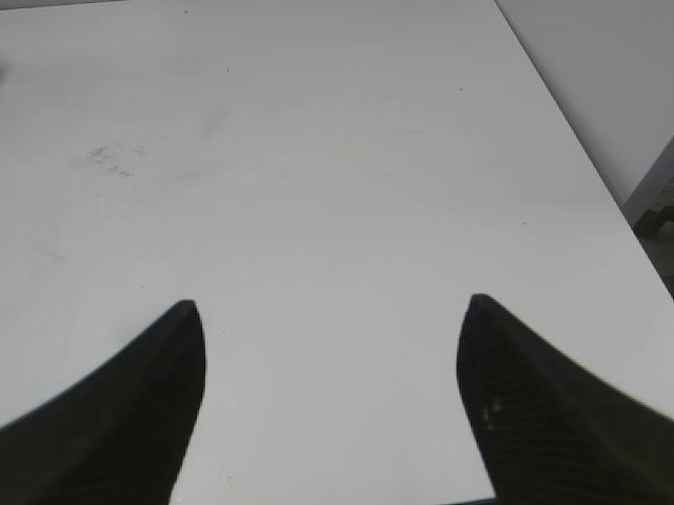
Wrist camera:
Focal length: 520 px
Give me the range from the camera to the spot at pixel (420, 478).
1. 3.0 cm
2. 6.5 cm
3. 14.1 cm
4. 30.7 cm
4

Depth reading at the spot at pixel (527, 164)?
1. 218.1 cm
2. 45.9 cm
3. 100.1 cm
2

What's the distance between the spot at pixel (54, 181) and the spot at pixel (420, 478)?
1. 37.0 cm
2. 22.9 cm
1

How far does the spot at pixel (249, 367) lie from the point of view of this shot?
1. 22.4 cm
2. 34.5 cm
2

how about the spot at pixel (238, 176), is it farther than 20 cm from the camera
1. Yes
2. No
1

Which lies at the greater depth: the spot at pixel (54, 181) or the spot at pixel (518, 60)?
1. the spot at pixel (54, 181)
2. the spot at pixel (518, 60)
2

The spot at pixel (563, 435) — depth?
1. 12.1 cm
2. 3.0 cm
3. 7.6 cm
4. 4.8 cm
3

